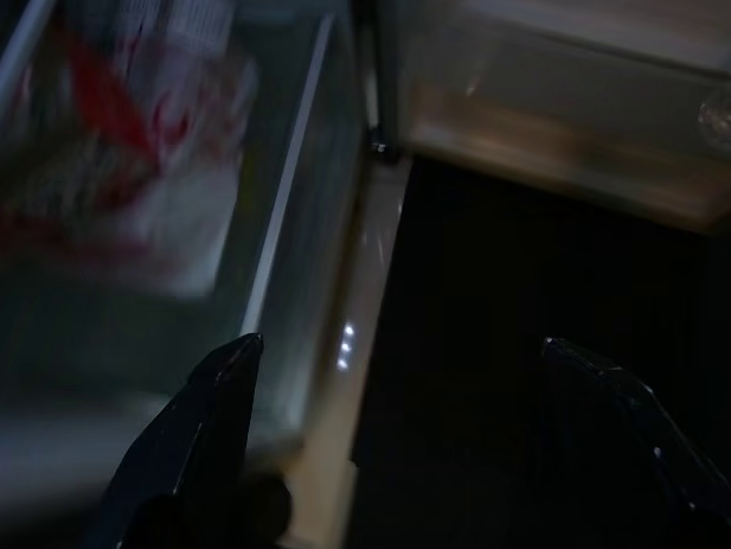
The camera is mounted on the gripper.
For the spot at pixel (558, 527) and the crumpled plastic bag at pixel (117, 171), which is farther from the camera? It's the spot at pixel (558, 527).
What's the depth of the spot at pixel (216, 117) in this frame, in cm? 25.1 cm from the camera.
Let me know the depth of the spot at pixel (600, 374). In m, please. It's 0.086 m away.
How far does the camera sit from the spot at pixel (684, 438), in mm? 72 mm, roughly.
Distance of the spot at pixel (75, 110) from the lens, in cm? The spot at pixel (75, 110) sits about 20.2 cm away.
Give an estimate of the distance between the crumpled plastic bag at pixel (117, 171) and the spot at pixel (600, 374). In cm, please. Around 20.8 cm, point to point.
